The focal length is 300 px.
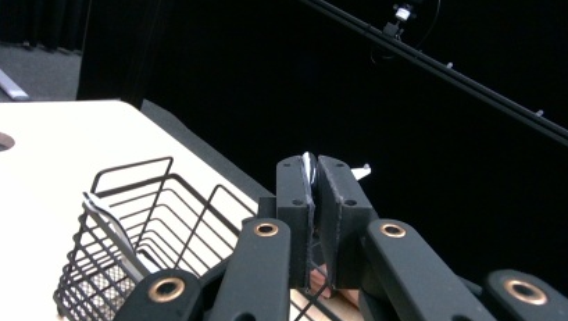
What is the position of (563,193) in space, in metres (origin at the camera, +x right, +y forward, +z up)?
(0.910, 0.978, -0.109)

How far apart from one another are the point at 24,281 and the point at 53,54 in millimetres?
2445

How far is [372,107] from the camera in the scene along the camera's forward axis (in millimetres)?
1187

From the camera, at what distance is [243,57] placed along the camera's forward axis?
1387 millimetres

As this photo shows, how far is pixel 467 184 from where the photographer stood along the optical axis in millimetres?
1092

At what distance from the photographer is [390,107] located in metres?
1.155

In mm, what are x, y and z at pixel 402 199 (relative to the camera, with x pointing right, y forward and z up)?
(470, 1199, -155)

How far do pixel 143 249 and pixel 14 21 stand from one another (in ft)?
7.772

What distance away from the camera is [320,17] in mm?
1199

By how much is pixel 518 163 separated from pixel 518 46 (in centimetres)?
38.0

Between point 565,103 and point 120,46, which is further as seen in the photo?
point 120,46

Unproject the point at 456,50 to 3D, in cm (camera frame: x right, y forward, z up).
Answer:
(59.2, 103.3, 37.8)

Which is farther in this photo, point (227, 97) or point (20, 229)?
point (227, 97)

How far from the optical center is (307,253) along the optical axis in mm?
82

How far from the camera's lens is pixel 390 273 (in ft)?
0.190

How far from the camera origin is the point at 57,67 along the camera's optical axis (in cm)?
196.4

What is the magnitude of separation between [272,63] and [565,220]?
121.0cm

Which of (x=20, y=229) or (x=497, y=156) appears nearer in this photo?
(x=20, y=229)

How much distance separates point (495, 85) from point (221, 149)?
117.4 cm

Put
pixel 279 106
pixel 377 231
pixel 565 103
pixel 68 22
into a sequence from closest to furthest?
pixel 377 231 < pixel 565 103 < pixel 279 106 < pixel 68 22

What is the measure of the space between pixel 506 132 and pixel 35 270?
1.234m

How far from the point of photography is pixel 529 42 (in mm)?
951

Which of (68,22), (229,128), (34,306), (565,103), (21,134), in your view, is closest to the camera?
(34,306)
